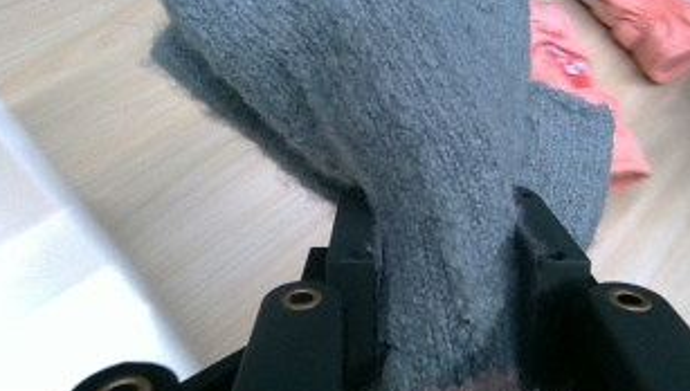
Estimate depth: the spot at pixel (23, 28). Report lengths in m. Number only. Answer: 0.350
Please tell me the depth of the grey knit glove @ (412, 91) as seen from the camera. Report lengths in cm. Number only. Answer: 8.6
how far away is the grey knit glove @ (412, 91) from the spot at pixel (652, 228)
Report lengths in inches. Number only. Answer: 13.4
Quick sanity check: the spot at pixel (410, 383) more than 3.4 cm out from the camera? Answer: yes
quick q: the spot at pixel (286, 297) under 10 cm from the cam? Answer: yes
